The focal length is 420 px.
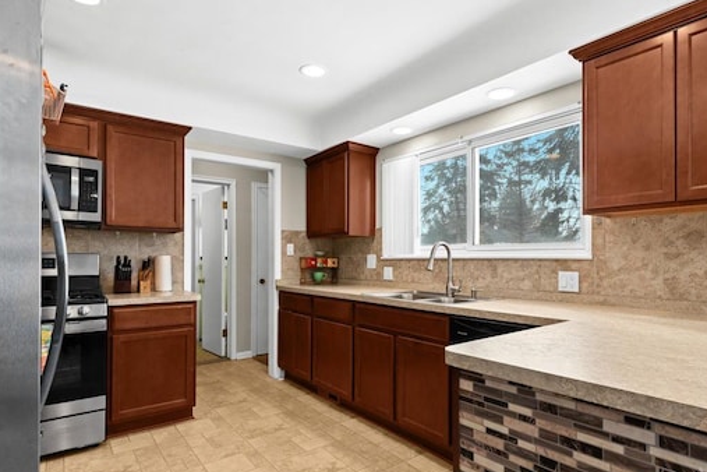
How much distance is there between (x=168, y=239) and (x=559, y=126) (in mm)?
3048

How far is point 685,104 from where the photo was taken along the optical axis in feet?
5.40

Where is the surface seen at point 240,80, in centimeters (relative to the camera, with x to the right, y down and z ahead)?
(-83, -115, 321)

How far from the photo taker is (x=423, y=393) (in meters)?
2.43

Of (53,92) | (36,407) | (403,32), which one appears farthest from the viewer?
(403,32)

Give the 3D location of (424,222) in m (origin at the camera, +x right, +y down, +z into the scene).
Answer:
(0.62, -0.11, 3.56)

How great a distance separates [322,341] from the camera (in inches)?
133

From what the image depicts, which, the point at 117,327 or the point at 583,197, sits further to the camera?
the point at 117,327

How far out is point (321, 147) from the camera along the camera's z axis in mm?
4049

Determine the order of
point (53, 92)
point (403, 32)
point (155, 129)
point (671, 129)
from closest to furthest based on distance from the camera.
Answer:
point (671, 129)
point (53, 92)
point (403, 32)
point (155, 129)

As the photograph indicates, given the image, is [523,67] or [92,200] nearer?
[523,67]

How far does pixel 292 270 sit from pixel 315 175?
98 centimetres

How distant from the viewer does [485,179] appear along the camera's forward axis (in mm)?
3052

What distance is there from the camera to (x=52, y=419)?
247 cm

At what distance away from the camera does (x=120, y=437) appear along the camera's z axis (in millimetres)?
2757

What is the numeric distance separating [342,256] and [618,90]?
297cm

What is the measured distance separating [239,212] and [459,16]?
3326mm

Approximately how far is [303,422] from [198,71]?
2.58 metres

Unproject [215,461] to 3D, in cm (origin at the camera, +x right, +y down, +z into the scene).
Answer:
(-78, 128, 238)

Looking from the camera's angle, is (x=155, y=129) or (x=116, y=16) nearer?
(x=116, y=16)

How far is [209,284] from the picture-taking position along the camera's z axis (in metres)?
5.22

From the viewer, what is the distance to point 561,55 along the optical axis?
6.89 feet

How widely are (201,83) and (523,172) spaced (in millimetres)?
2450
